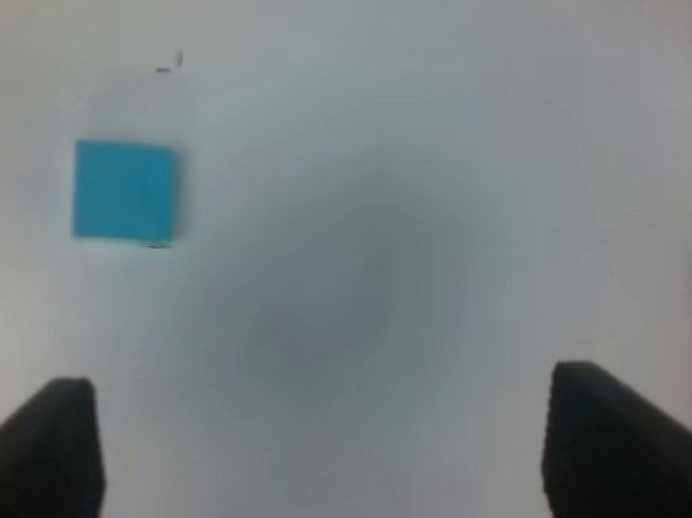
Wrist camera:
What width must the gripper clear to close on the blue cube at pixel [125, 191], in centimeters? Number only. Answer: 4.2
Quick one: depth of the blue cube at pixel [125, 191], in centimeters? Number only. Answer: 32.8
